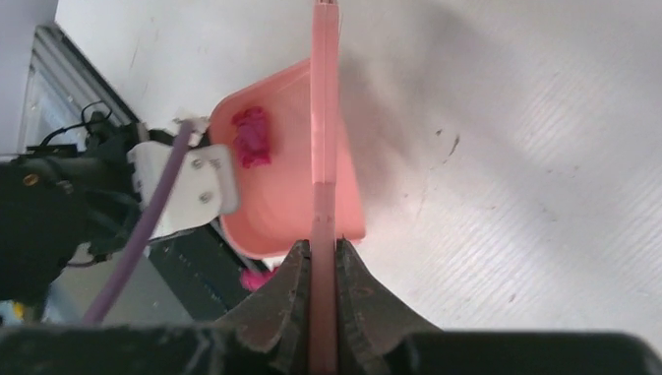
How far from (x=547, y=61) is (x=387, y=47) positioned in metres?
0.123

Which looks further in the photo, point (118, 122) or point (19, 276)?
point (118, 122)

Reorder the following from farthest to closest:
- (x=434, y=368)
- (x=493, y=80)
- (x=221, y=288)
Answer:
(x=221, y=288)
(x=493, y=80)
(x=434, y=368)

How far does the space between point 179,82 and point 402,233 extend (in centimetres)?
32.5

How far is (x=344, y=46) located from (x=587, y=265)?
0.257 m

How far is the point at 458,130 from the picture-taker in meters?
0.330

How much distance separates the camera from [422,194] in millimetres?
355

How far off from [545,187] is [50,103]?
747mm

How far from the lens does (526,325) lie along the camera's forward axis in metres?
0.321

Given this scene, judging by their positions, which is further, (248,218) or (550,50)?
(248,218)

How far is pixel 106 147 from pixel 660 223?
14.42 inches

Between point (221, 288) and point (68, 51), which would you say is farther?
point (68, 51)

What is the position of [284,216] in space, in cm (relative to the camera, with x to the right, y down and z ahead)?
(-4.2, 2.6, 38.6)

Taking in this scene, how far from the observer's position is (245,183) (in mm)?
392

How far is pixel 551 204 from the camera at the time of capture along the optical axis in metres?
0.301

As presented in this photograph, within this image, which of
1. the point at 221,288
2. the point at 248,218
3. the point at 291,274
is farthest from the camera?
the point at 221,288

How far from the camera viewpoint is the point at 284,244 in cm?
37.5

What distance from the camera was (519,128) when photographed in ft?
1.002

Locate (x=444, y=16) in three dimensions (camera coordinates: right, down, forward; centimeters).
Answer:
(8.6, -13.0, 32.4)

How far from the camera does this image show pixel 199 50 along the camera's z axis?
0.481 m

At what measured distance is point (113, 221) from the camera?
27.8 centimetres

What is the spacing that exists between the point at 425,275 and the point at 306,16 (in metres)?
0.257

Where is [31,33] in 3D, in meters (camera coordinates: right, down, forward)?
(-0.490, -0.251, 0.691)
